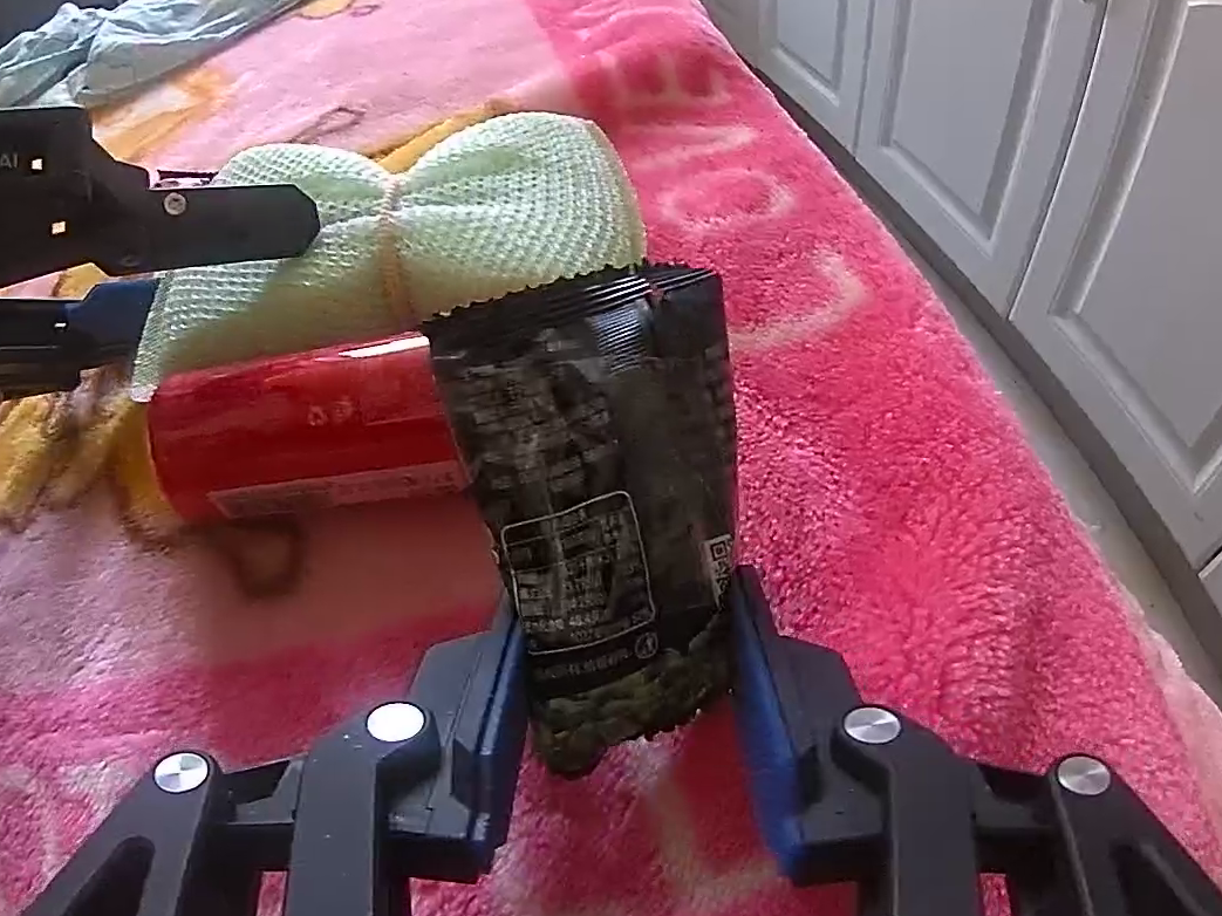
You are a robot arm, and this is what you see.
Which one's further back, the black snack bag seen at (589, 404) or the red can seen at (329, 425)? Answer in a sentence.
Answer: Between the black snack bag seen at (589, 404) and the red can seen at (329, 425), the more distant from the lens is the red can.
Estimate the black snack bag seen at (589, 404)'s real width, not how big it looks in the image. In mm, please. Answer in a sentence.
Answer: The width across the black snack bag seen at (589, 404) works out to 37 millimeters.
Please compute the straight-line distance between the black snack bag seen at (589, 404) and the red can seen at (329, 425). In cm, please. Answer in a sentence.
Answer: The straight-line distance between the black snack bag seen at (589, 404) and the red can seen at (329, 425) is 6.5 centimeters.
